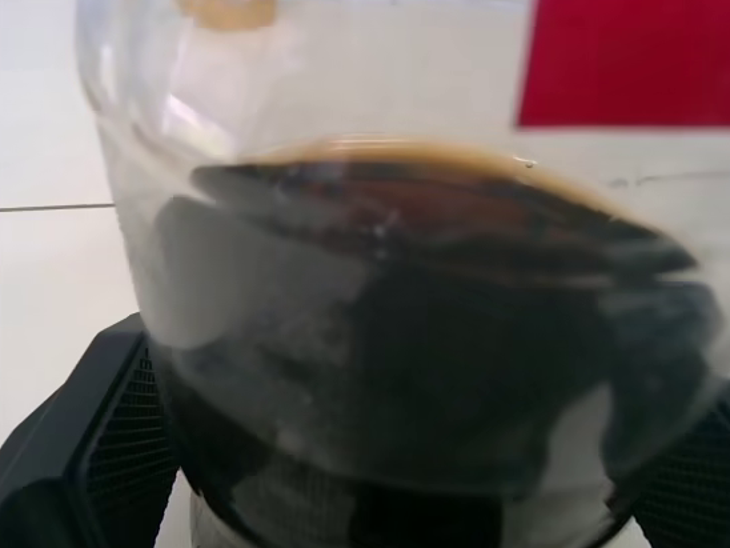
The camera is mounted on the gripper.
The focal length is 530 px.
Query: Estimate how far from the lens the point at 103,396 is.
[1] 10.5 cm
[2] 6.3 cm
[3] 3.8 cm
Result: 2
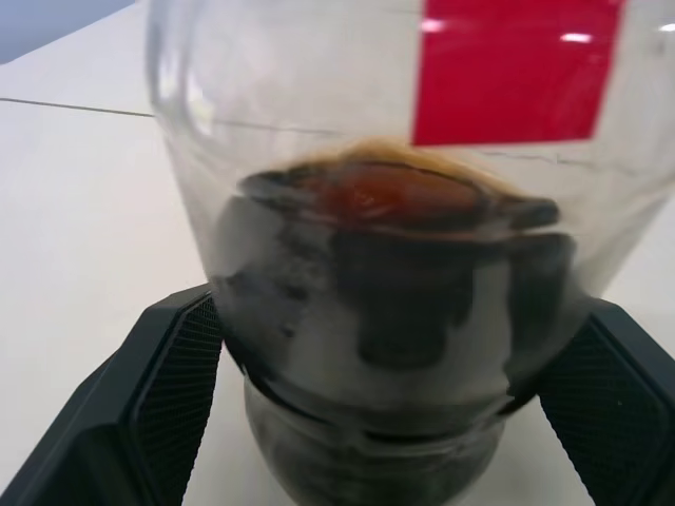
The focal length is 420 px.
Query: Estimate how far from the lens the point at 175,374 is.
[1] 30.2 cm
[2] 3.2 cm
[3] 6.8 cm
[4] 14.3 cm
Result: 3
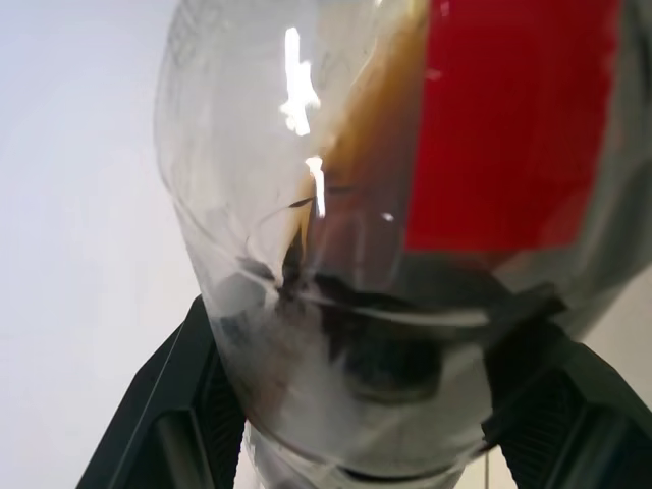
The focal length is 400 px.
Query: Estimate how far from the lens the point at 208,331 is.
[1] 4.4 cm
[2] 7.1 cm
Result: 2
